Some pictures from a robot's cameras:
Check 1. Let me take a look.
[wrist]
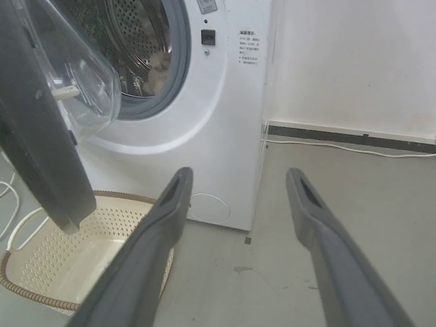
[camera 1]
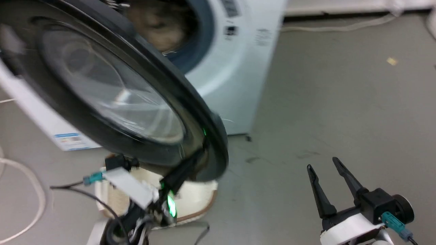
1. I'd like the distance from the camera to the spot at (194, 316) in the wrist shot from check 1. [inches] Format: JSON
{"answer_in": 19.5}
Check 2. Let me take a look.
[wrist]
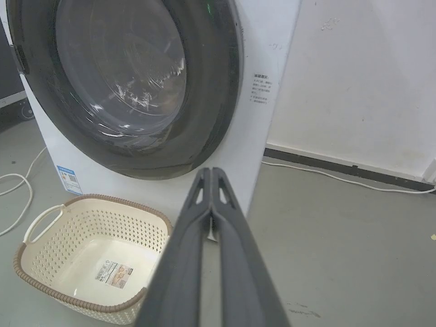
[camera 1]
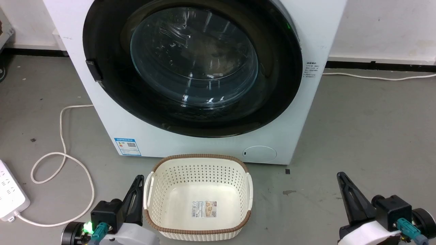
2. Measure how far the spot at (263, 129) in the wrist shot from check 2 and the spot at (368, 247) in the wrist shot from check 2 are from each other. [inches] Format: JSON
{"answer_in": 23.2}
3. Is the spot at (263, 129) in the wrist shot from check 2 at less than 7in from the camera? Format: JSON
{"answer": false}
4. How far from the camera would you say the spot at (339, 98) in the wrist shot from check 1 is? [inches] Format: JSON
{"answer_in": 33.7}
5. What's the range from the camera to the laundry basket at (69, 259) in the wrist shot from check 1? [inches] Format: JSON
{"answer_in": 23.0}
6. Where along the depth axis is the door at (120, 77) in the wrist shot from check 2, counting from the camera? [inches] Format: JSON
{"answer_in": 18.6}
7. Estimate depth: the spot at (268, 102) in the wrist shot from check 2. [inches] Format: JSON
{"answer_in": 14.7}
